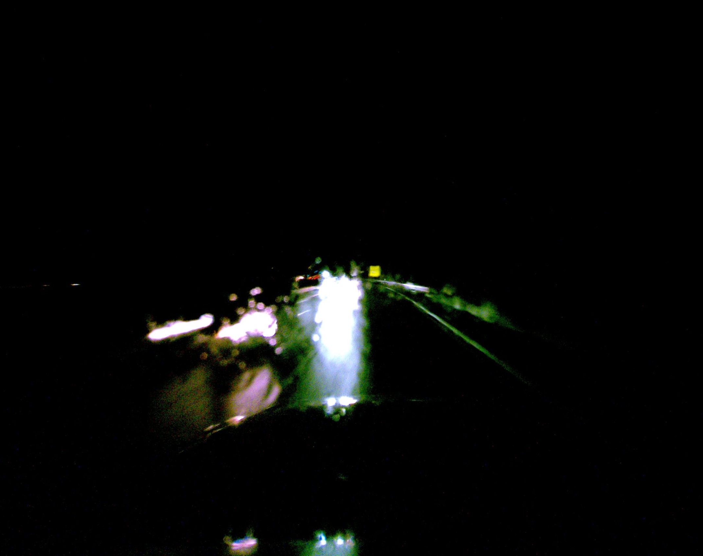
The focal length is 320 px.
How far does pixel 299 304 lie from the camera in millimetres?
9493

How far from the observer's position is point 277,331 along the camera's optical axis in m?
7.55

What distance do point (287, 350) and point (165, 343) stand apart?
3870 mm

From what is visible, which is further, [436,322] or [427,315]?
[427,315]

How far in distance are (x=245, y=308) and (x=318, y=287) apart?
71260 millimetres

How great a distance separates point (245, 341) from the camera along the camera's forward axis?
722 cm

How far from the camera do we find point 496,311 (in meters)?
8.01

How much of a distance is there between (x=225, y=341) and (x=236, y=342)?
223 millimetres

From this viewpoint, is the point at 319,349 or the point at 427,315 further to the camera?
the point at 427,315

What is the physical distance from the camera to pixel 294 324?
9.03 meters

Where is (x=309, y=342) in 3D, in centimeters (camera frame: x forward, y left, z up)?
(779, 100, -153)

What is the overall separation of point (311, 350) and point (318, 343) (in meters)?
0.63

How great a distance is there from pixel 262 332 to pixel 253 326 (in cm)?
25

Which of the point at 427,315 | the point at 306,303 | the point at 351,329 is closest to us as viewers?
the point at 351,329

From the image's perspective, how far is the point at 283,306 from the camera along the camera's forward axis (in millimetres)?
8285

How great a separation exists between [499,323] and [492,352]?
7.33 ft

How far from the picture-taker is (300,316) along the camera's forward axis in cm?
979

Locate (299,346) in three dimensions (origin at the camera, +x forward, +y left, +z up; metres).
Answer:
(7.24, 1.15, -1.52)

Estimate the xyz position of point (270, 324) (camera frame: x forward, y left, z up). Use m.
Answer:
(7.37, 1.81, -1.04)

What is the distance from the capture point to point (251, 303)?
303 inches

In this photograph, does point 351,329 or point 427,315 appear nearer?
point 351,329

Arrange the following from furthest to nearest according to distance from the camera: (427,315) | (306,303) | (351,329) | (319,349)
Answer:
(427,315)
(306,303)
(351,329)
(319,349)

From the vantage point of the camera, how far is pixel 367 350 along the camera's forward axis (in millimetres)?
6695
